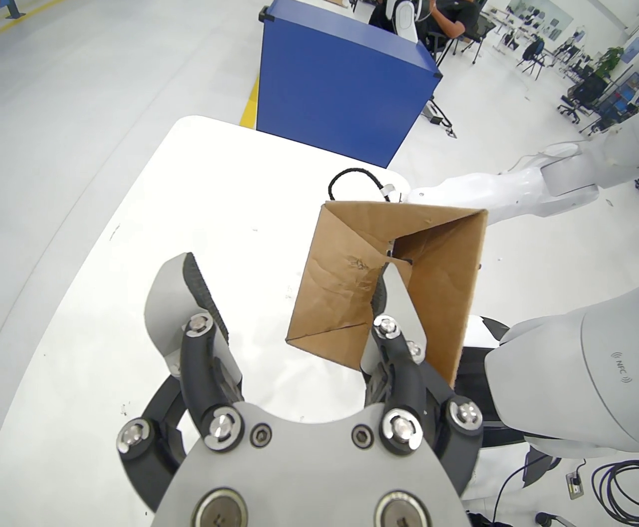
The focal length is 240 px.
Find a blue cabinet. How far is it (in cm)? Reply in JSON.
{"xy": [339, 85], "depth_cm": 83.8}
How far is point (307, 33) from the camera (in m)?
0.713
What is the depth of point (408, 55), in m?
0.825
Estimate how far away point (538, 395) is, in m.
0.355
